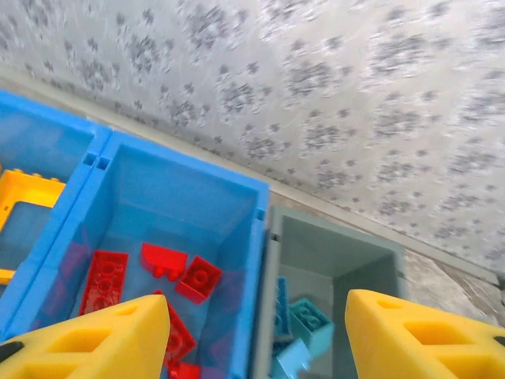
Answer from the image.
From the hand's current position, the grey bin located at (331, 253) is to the right.
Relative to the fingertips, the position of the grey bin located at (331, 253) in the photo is higher.
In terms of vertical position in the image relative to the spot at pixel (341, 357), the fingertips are further up.
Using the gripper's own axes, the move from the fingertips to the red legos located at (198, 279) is 6 centimetres to the left, 14 centimetres down and 17 centimetres forward.
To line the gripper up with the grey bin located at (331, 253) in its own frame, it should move 9 centimetres to the right and 14 centimetres down.
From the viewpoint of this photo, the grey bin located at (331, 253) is 35 centimetres away.
